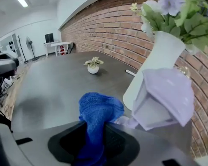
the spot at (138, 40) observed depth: 0.438 m
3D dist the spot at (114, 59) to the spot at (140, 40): 0.291 m
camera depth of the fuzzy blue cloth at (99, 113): 0.094 m
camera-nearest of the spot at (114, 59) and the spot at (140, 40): the spot at (140, 40)
